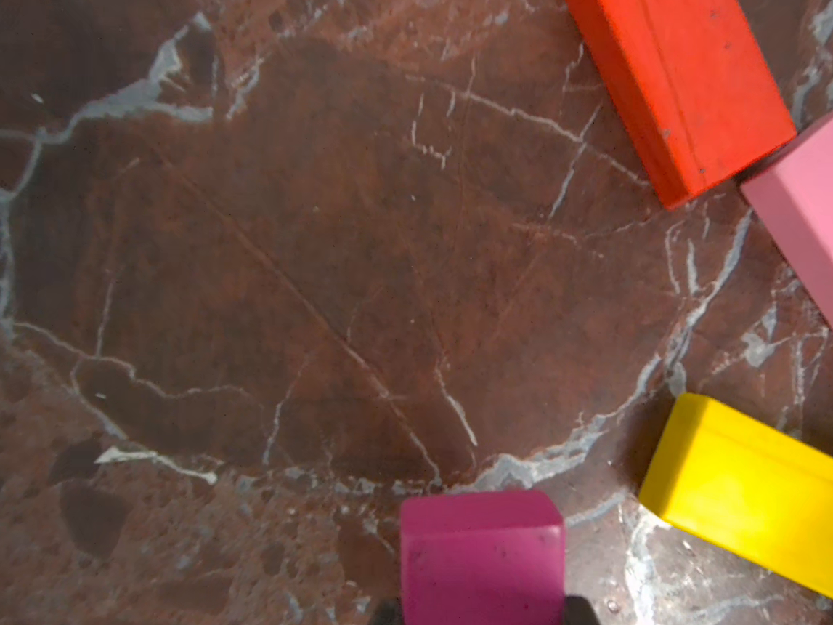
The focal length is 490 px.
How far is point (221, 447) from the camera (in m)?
0.117
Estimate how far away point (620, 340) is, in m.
0.125
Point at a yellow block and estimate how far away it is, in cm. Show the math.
Pixel: (737, 483)
Endpoints: (751, 560), (804, 445)
Apparent size = √((804 − 751)² + (560 − 445)²) = 127 px
Physical size ≈ 2.8 cm
Distance from the camera = focal length × physical size ÷ apparent size = 490 × 2.8 ÷ 127 = 10.8 cm
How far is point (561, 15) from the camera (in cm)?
12.3
